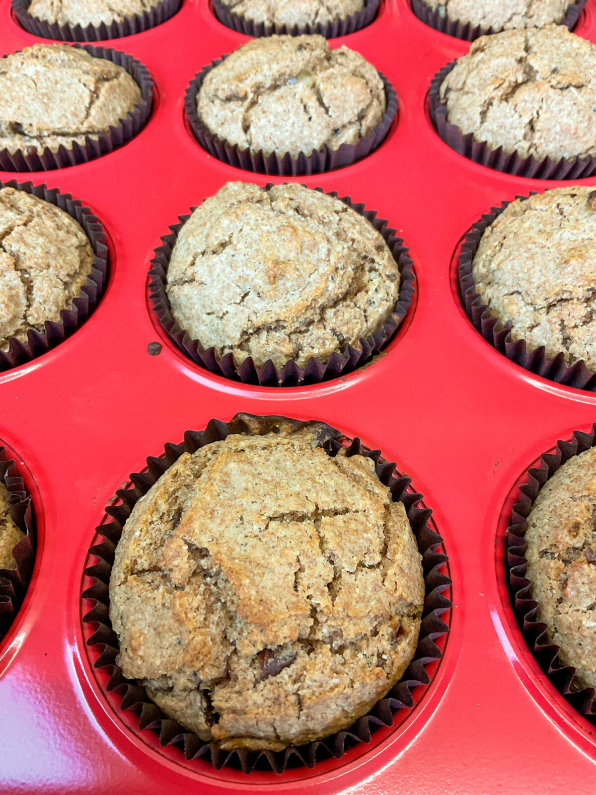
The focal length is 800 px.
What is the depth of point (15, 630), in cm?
15.7
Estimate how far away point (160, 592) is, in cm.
14.8
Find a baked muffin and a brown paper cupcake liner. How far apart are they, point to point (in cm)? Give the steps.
Baked muffin: pixel (267, 590), depth ~ 14.5 cm
Brown paper cupcake liner: pixel (292, 754), depth ~ 14.2 cm
Offset across the image ~ 2.9 cm
Depth offset = 14.5 - 14.2 = 0.3 cm
Distance = sqrt(offset across the image**2 + depth offset**2) = sqrt(2.9**2 + 0.3**2) = 2.9 cm
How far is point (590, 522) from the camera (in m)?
0.155
